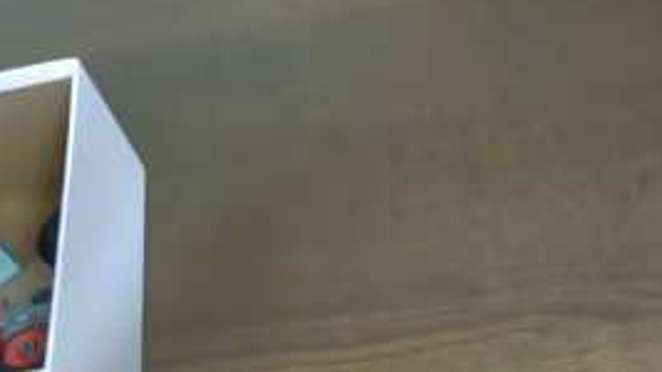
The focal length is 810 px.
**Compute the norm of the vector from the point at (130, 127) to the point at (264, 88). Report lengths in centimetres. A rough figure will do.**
9 cm

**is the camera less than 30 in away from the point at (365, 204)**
yep

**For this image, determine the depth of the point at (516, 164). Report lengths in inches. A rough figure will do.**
19 in

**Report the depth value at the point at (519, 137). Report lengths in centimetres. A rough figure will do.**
49 cm

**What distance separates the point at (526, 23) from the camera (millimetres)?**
547 mm

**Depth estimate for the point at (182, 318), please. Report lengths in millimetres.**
462 mm

